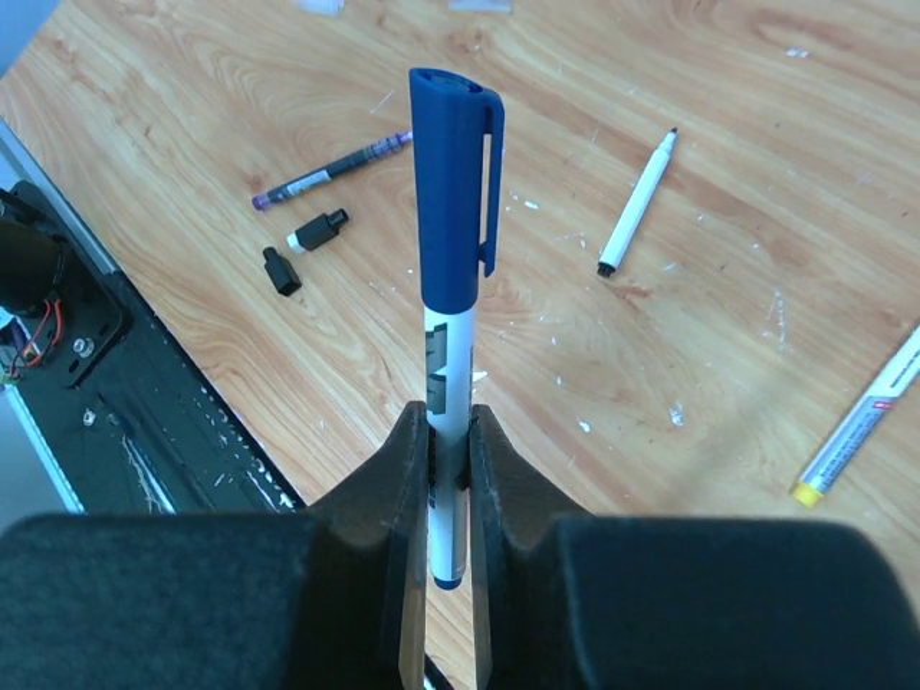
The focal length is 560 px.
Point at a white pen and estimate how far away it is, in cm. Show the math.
Pixel: (618, 243)
Edge pixels: (602, 276), (671, 129)
Size in the image = √((671 − 602)² + (276 − 129)²) = 162 px
Real size ≈ 8.6 cm
Distance = focal length × real size ÷ size in the image = 560 × 8.6 ÷ 162 = 29.7 cm
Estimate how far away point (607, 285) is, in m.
0.287
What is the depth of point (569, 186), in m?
0.307
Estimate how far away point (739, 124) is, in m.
0.283
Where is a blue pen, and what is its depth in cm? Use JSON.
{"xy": [454, 111], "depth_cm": 8.5}
